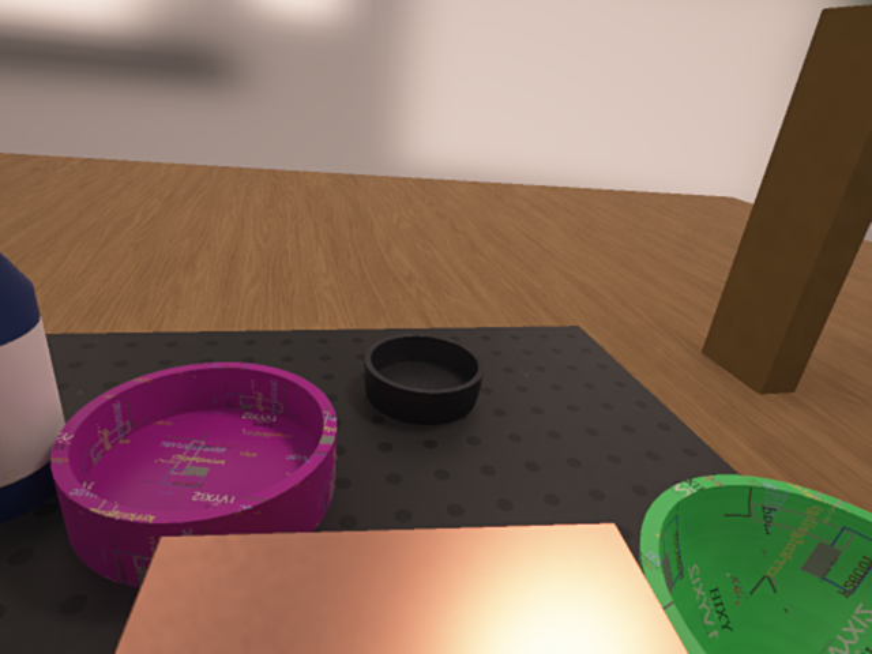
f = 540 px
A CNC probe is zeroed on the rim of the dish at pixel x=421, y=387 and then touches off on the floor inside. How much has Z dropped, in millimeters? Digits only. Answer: 16
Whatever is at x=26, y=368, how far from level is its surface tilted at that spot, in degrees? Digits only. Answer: 90
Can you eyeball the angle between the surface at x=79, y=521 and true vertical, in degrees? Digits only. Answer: 0
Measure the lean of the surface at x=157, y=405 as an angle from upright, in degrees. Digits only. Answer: 0
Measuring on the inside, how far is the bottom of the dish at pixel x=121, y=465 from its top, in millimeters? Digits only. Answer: 21
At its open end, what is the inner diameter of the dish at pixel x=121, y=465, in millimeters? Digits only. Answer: 86
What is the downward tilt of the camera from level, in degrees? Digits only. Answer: 25
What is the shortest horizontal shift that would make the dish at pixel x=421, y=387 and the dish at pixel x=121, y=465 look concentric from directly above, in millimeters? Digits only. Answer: 114
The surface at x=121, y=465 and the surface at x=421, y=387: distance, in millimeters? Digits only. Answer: 139
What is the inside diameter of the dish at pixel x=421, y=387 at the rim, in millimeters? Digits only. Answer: 56
